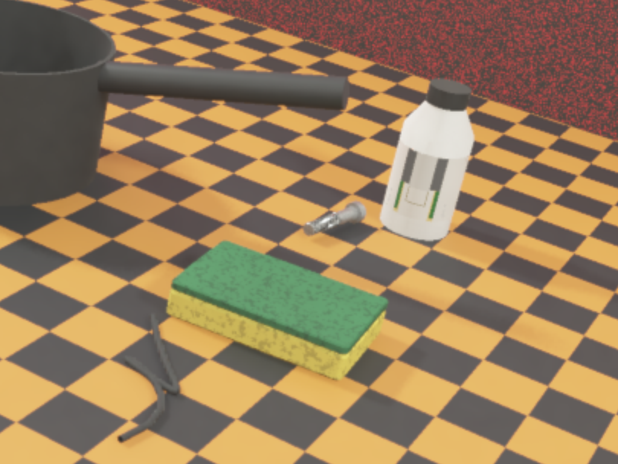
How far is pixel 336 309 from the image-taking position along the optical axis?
74.1 centimetres

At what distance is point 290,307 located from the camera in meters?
0.731

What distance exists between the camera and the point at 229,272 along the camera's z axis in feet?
2.479

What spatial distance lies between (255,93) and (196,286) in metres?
0.153

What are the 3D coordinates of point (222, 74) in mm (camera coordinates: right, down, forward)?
(-58, -104, 823)

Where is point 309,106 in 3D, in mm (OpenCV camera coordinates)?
(0, -82, 815)

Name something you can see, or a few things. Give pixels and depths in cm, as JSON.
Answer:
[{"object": "pot", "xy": [23, 115], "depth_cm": 80.4}, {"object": "bolt", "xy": [336, 219], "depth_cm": 89.2}, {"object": "bottle", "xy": [429, 164], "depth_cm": 89.1}]

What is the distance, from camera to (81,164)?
33.92 inches

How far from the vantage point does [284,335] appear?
715mm

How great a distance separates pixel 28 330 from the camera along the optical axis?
69.5 cm

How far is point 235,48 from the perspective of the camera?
1247 millimetres

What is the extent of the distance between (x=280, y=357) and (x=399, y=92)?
0.548 m

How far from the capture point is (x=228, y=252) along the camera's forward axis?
2.557 feet
